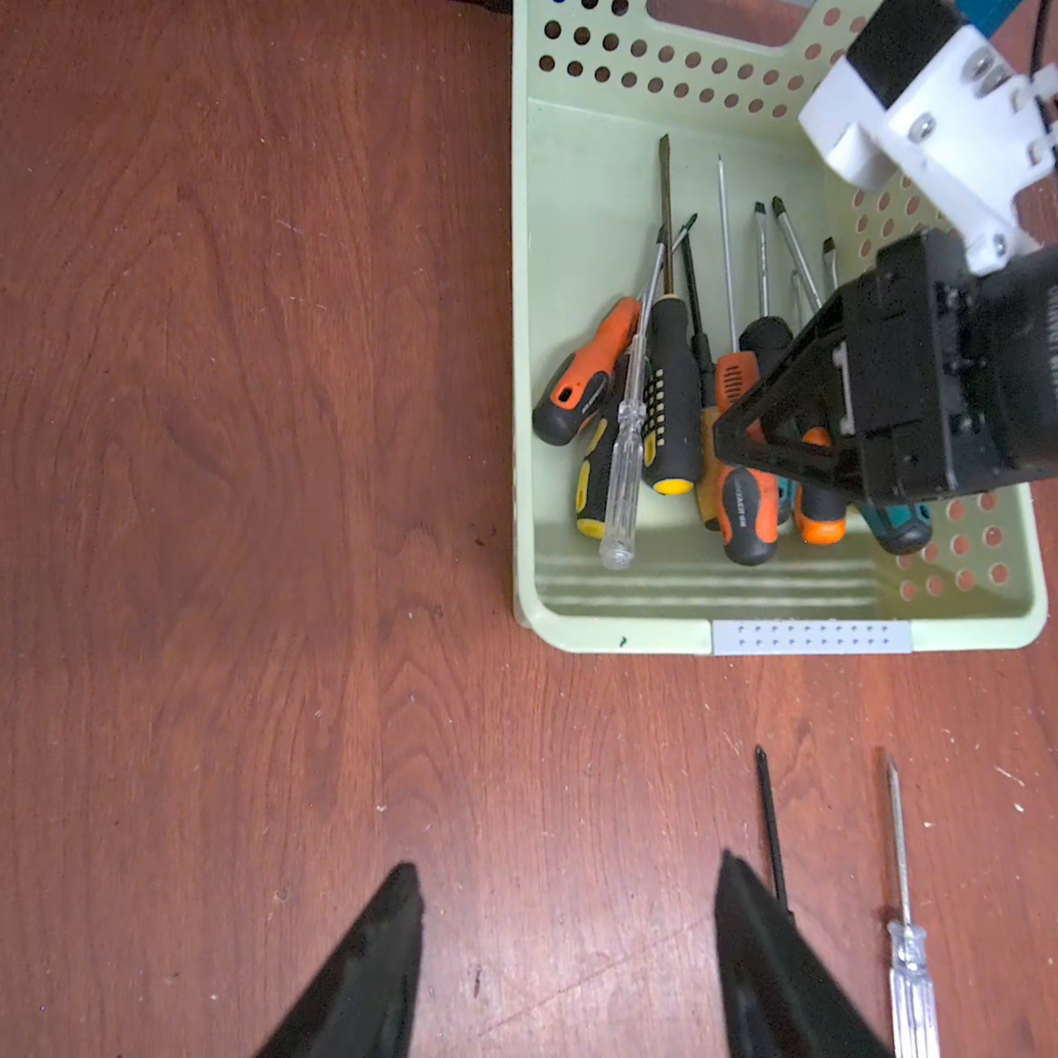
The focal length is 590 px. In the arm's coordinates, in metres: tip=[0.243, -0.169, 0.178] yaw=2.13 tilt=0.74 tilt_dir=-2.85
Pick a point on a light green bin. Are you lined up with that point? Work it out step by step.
Light green bin: pixel (625, 78)
Where the gripper would land if lowered vertically: (483, 759)
Offset right in the image ≈ 0.062 m
Offset up in the image ≈ 0.333 m
Image right, in the arm's axes = (cos(yaw), sin(yaw)) = (cos(2.13), sin(2.13)) = (-0.531, 0.848)
Image up, in the arm's axes = (-sin(yaw), cos(yaw)) = (-0.848, -0.531)
Move = offset right * image right + offset up * image up = 0.062 * (-0.531, 0.848) + 0.333 * (-0.848, -0.531) = (-0.315, -0.124) m
Goal = tip + move = (0.243, -0.169) + (-0.315, -0.124) = (-0.072, -0.293) m
Length of the move = sqrt((-0.315)^2 + (-0.124)^2) = 0.339 m
Lined up (within 0.02 m)? 0.339 >= 0.02, so no
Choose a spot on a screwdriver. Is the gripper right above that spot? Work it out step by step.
Screwdriver: pixel (913, 986)
Where the gripper would land if lowered vertically: (483, 759)
Offset right in the image ≈ 0.199 m
Offset up in the image ≈ -0.096 m
Image right, in the arm's axes = (cos(yaw), sin(yaw)) = (cos(2.13), sin(2.13)) = (-0.531, 0.848)
Image up, in the arm's axes = (-sin(yaw), cos(yaw)) = (-0.848, -0.531)
Move = offset right * image right + offset up * image up = 0.199 * (-0.531, 0.848) + (-0.096) * (-0.848, -0.531) = (-0.024, 0.220) m
Goal = tip + move = (0.243, -0.169) + (-0.024, 0.220) = (0.219, 0.051) m
Length of the move = sqrt((-0.024)^2 + 0.220^2) = 0.221 m
Lined up (within 0.02 m)? 0.221 >= 0.02, so no
